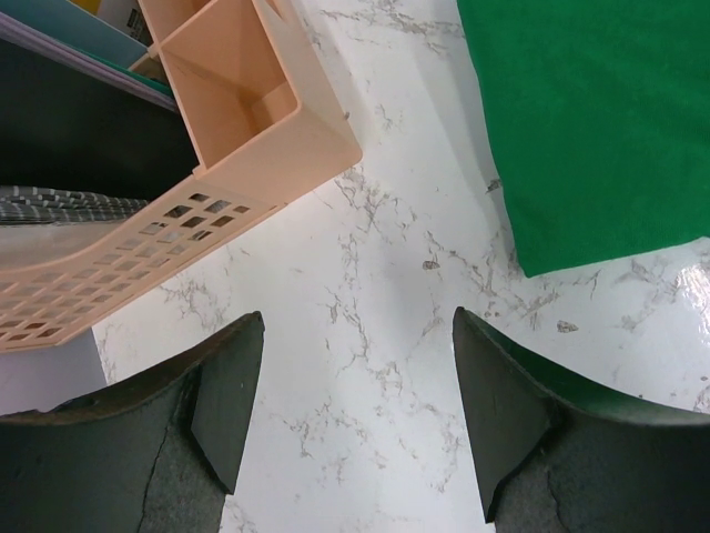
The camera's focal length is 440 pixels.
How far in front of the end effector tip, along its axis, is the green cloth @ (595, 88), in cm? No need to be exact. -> 14 cm.
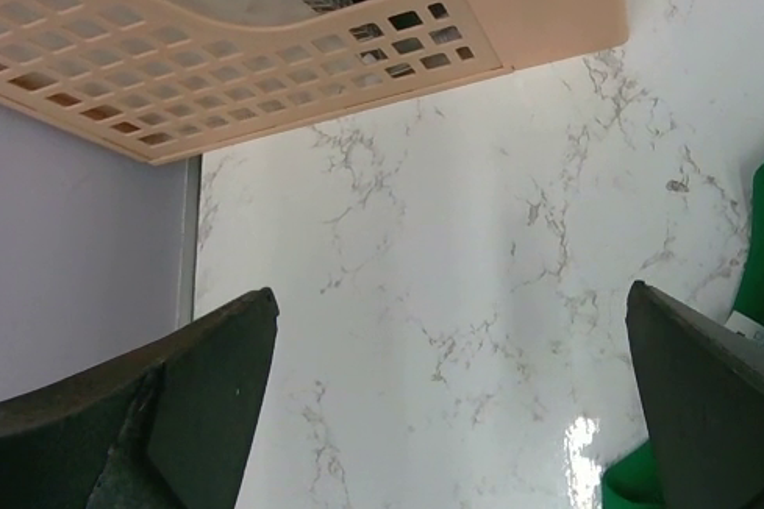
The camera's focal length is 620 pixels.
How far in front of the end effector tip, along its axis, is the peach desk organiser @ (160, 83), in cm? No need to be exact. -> 19 cm.
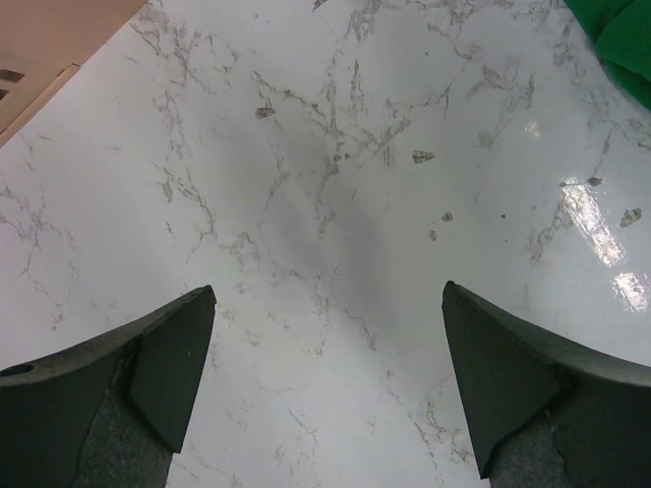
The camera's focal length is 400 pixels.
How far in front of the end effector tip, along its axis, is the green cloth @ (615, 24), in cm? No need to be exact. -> 10 cm.
